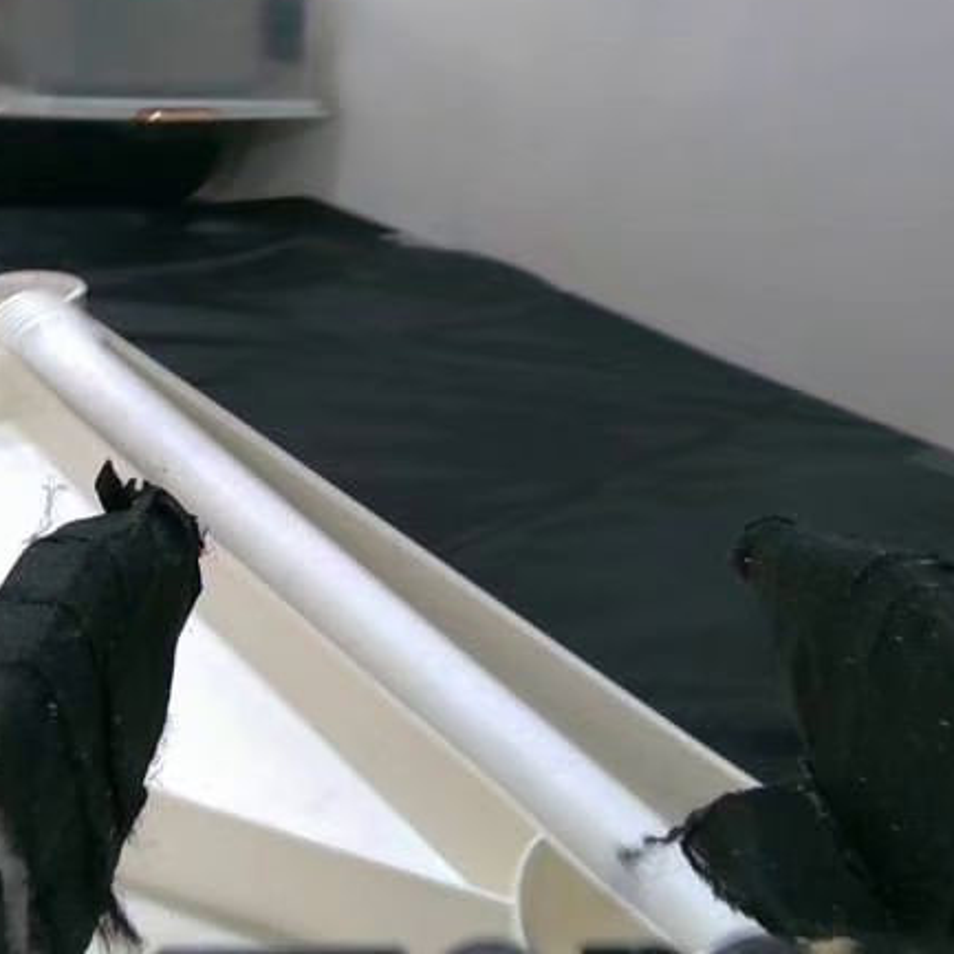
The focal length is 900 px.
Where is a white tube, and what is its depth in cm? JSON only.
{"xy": [582, 809], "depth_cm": 21.4}
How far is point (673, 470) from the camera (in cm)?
45.7
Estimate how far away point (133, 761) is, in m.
0.08
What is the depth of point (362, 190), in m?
0.87
